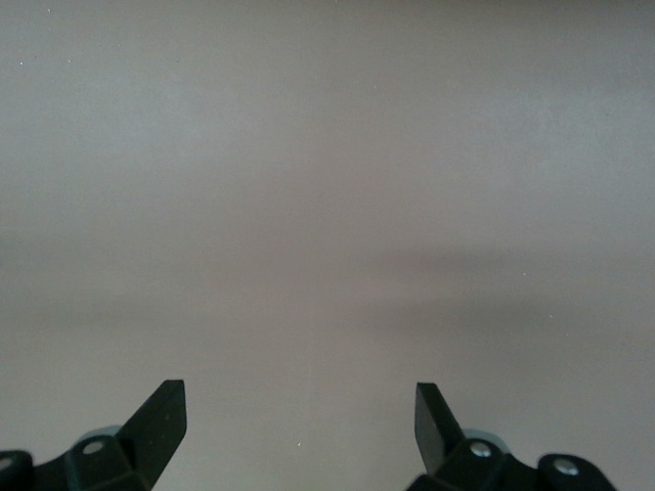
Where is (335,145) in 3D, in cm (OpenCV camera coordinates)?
(0.7, -13.5, 52.6)

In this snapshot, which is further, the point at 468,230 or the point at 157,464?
the point at 468,230

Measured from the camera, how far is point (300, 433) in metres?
0.606

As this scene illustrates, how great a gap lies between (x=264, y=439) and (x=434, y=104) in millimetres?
546

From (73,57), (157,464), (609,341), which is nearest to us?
(157,464)

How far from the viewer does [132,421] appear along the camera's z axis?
0.120m

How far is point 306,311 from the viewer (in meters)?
0.569

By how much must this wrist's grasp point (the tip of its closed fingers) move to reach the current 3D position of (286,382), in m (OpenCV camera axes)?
(-0.055, 0.141, 0.425)

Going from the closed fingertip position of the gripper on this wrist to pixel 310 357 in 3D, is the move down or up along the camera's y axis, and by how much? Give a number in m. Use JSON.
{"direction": "down", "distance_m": 0.103}

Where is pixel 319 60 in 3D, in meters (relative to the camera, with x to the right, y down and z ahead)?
(-0.013, -0.239, 0.506)

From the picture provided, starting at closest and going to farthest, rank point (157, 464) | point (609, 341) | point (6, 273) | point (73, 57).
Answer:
point (157, 464) < point (73, 57) < point (6, 273) < point (609, 341)

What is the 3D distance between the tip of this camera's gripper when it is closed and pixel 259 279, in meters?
0.404

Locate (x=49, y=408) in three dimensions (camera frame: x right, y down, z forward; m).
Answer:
(-0.418, 0.241, 0.584)

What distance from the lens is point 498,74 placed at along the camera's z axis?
516 millimetres

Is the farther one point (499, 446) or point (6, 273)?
point (499, 446)

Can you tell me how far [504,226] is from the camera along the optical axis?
55.4cm

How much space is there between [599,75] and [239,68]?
0.472 m

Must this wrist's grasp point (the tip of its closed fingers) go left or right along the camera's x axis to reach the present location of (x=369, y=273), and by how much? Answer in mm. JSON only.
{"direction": "right", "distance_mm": 67}

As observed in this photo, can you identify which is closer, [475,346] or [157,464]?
[157,464]

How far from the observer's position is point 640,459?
63.3 centimetres

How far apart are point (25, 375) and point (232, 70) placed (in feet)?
1.737

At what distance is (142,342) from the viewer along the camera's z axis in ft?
1.869

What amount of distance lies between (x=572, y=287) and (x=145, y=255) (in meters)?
0.612

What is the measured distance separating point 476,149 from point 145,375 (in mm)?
571

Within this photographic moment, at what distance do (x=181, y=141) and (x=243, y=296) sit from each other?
224 millimetres

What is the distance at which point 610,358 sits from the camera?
0.598 meters

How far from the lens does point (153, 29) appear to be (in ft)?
1.615
